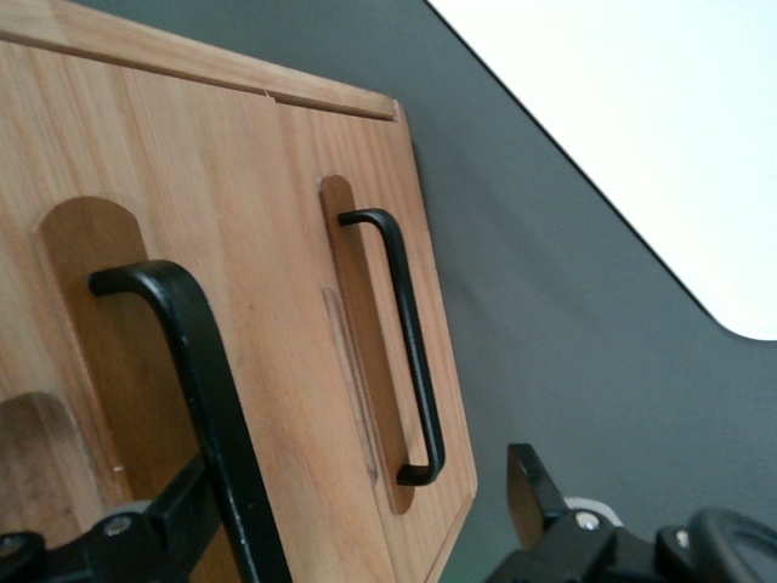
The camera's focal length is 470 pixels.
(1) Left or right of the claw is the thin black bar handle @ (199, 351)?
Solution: left
